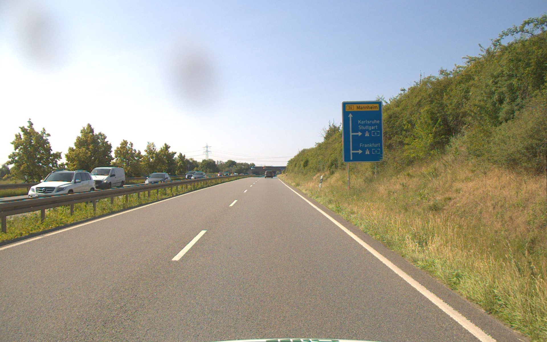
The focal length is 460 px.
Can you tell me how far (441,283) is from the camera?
20.8 feet

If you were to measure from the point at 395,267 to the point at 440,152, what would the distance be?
1609 centimetres

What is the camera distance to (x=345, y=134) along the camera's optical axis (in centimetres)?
2854

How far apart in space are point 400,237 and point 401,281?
10.9 ft

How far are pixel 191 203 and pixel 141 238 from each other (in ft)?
36.9

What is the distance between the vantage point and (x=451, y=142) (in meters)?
21.6

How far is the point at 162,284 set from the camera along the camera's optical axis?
20.0 feet

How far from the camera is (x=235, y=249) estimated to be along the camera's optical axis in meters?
8.88

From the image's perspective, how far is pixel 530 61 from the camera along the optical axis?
14.6 metres

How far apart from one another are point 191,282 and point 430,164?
1771 cm

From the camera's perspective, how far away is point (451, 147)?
21.6 metres

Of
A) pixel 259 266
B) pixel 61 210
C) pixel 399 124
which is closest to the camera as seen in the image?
pixel 259 266

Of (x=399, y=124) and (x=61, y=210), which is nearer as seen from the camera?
(x=61, y=210)

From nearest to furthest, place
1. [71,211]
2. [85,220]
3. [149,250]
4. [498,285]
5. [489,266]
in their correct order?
1. [498,285]
2. [489,266]
3. [149,250]
4. [85,220]
5. [71,211]

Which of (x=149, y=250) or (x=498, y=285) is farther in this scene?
(x=149, y=250)

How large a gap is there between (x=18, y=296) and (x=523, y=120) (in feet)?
40.7

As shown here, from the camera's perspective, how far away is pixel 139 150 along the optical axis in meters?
73.1

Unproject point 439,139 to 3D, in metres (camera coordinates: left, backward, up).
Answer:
(-7.87, -22.36, 1.34)

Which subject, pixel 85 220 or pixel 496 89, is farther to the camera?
pixel 496 89

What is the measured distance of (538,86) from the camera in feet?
39.1

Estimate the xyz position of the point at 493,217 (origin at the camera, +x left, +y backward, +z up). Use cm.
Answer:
(-549, -1170, -119)

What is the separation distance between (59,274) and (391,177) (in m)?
20.5

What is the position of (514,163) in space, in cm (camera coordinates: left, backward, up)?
(-704, -1366, 13)
